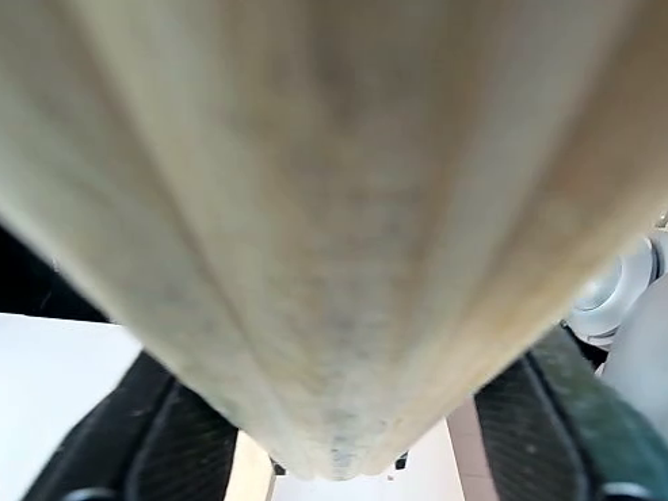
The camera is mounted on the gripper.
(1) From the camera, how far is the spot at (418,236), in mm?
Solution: 39 mm
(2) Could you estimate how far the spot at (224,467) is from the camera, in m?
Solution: 0.069 m
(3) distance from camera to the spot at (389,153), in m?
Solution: 0.035 m
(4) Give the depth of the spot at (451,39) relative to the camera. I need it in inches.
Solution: 1.2 in
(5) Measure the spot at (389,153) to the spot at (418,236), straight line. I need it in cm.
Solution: 0.9 cm
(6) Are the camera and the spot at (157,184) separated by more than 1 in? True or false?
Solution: true
